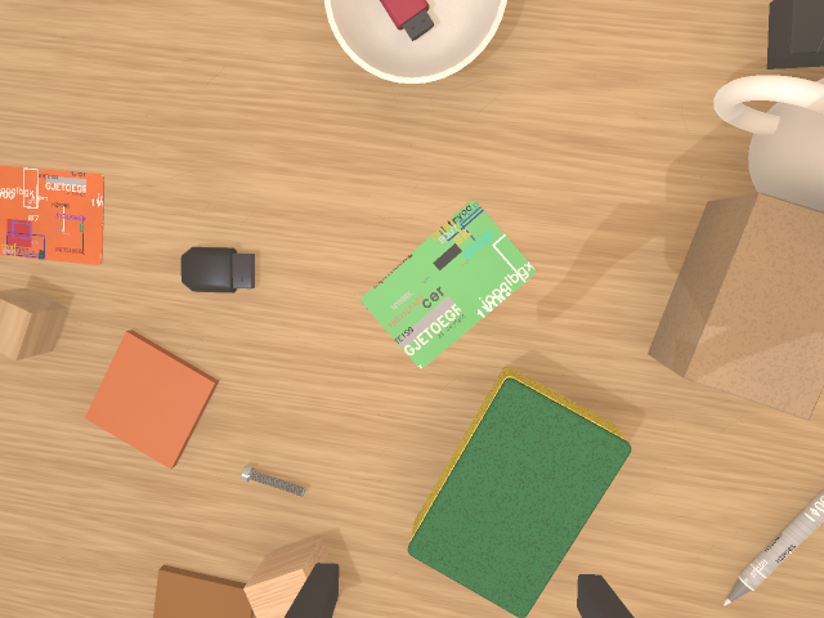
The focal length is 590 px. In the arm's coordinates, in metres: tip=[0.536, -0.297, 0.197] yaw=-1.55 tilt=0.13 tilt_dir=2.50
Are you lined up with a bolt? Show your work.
Bolt: at (271, 480)
Spot straight below the gripper: (469, 403)
Error right in the picture ≈ -0.116 m
Error up in the picture ≈ -0.053 m
Picture right, in the arm's axes = (cos(yaw), sin(yaw)) = (cos(-1.55), sin(-1.55)) = (0.021, -1.000)
Picture up, in the arm's axes = (-sin(yaw), cos(yaw)) = (1.000, 0.021)
Move = error right × picture right + error up × picture up = -0.116 × (0.021, -1.000) + (-0.053) × (1.000, 0.021) = (-0.055, 0.115) m
Goal = tip + move = (0.536, -0.297) + (-0.055, 0.115) = (0.481, -0.182) m
Distance to move = √((-0.055)² + 0.115²) = 0.127 m
Lined up (within 0.02 m)? 0.127 ≥ 0.02, so no
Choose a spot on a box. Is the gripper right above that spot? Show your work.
Box: at (751, 304)
Spot straight below the gripper: (469, 403)
Error right in the picture ≈ 0.120 m
Error up in the picture ≈ 0.069 m
Picture right, in the arm's axes = (cos(yaw), sin(yaw)) = (cos(-1.55), sin(-1.55)) = (0.021, -1.000)
Picture up, in the arm's axes = (-sin(yaw), cos(yaw)) = (1.000, 0.021)
Move = error right × picture right + error up × picture up = 0.120 × (0.021, -1.000) + 0.069 × (1.000, 0.021) = (0.072, -0.119) m
Goal = tip + move = (0.536, -0.297) + (0.072, -0.119) = (0.608, -0.416) m
Distance to move = √(0.072² + (-0.119)²) = 0.139 m
Lined up (within 0.02 m)? 0.139 ≥ 0.02, so no
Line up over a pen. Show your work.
Pen: at (779, 549)
Spot straight below the gripper: (469, 403)
Error right in the picture ≈ 0.170 m
Error up in the picture ≈ -0.069 m
Picture right, in the arm's axes = (cos(yaw), sin(yaw)) = (cos(-1.55), sin(-1.55)) = (0.021, -1.000)
Picture up, in the arm's axes = (-sin(yaw), cos(yaw)) = (1.000, 0.021)
Move = error right × picture right + error up × picture up = 0.170 × (0.021, -1.000) + (-0.069) × (1.000, 0.021) = (-0.065, -0.171) m
Goal = tip + move = (0.536, -0.297) + (-0.065, -0.171) = (0.471, -0.468) m
Distance to move = √((-0.065)² + (-0.171)²) = 0.183 m
Lined up before moving (within 0.02 m)? 0.183 ≥ 0.02, so no
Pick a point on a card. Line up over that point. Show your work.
Card: at (448, 285)
Spot straight below the gripper: (469, 403)
Error right in the picture ≈ -0.015 m
Error up in the picture ≈ 0.067 m
Picture right, in the arm's axes = (cos(yaw), sin(yaw)) = (cos(-1.55), sin(-1.55)) = (0.021, -1.000)
Picture up, in the arm's axes = (-sin(yaw), cos(yaw)) = (1.000, 0.021)
Move = error right × picture right + error up × picture up = -0.015 × (0.021, -1.000) + 0.067 × (1.000, 0.021) = (0.067, 0.016) m
Goal = tip + move = (0.536, -0.297) + (0.067, 0.016) = (0.603, -0.281) m
Distance to move = √(0.067² + 0.016²) = 0.069 m
Lined up before moving (within 0.02 m)? 0.069 ≥ 0.02, so no
